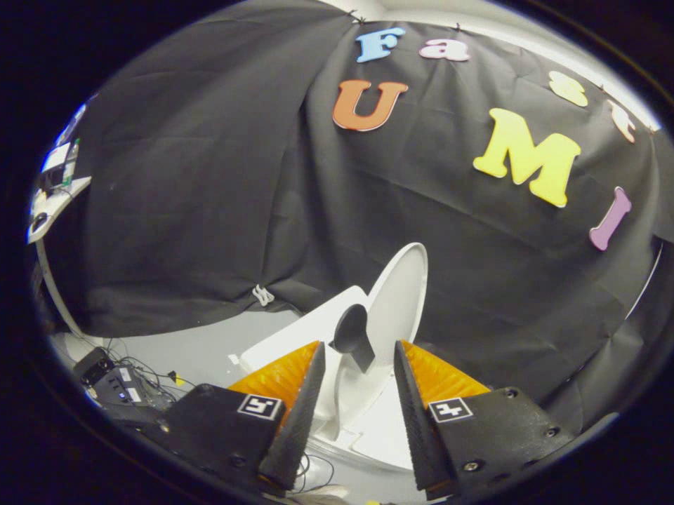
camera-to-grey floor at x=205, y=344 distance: 87.8 cm
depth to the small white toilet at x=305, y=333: 41.3 cm
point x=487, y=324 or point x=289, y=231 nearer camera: point x=487, y=324
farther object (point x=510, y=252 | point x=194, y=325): point x=194, y=325
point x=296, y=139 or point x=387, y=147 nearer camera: point x=387, y=147
